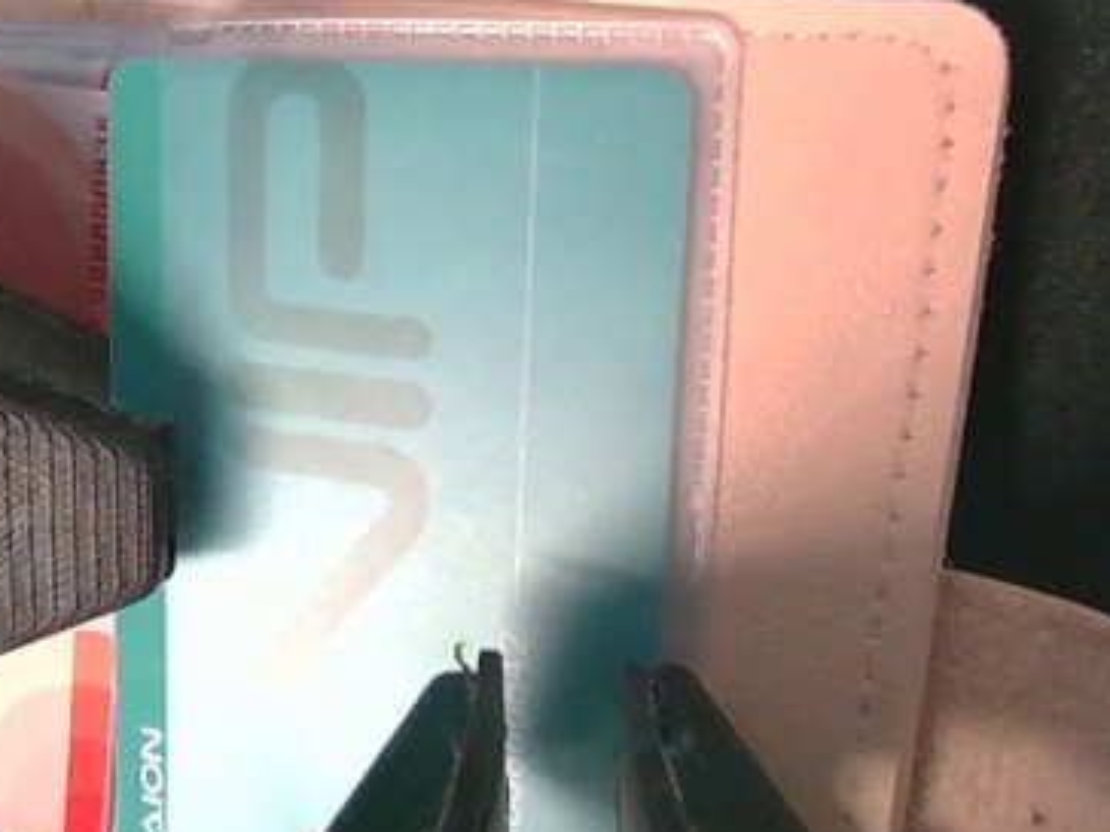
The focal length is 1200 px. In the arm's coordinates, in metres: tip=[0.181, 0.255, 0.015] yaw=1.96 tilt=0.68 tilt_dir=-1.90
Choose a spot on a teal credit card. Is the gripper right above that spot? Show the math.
Teal credit card: pixel (401, 275)
Where the gripper would land: (582, 720)
Offset right in the picture ~ -0.014 m
Offset up in the picture ~ 0.037 m
Picture right, in the arm's axes = (cos(yaw), sin(yaw)) = (cos(1.96), sin(1.96)) = (-0.379, 0.925)
Picture up, in the arm's axes = (-sin(yaw), cos(yaw)) = (-0.925, -0.379)
Move = offset right * picture right + offset up * picture up = -0.014 * (-0.379, 0.925) + 0.037 * (-0.925, -0.379) = (-0.029, -0.027) m
New position = tip + move = (0.181, 0.255) + (-0.029, -0.027) = (0.152, 0.228) m
Length of the move = sqrt((-0.029)**2 + (-0.027)**2) = 0.040 m
Lined up (within 0.02 m)? 0.040 >= 0.02, so no
